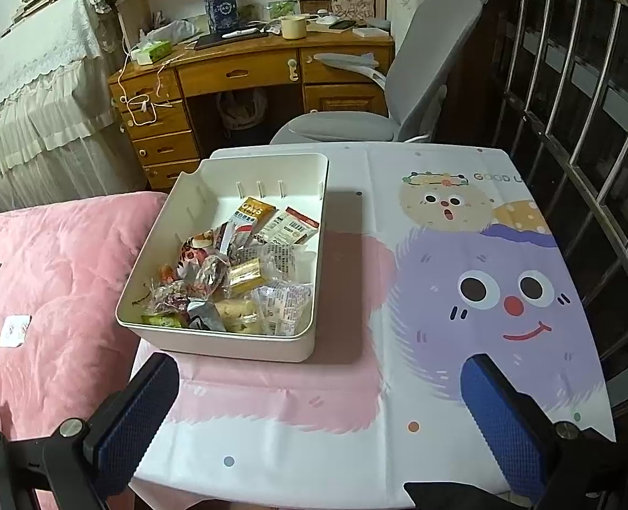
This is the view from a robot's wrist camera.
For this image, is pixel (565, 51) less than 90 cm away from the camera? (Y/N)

Y

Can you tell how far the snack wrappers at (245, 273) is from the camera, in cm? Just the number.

38.1

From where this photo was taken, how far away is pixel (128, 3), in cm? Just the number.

107.6

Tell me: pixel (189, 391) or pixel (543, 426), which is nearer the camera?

pixel (543, 426)

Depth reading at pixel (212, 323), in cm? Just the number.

35.3

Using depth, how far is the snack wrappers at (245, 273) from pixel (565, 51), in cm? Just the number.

76.3

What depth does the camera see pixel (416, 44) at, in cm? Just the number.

79.1

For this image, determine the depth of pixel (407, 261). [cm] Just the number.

48.1

